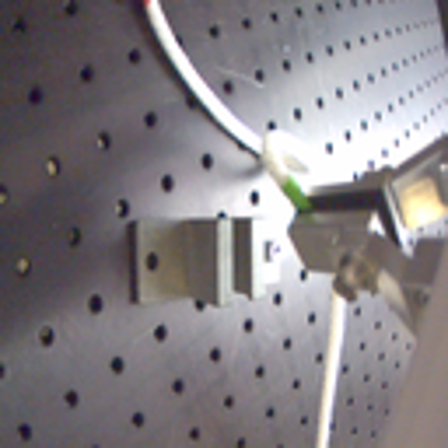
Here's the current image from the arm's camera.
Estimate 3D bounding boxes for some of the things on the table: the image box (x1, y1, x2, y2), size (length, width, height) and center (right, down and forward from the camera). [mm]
- metal bracket: [133, 217, 273, 304], [80, 28, 28], [-1, 12, 175] mm

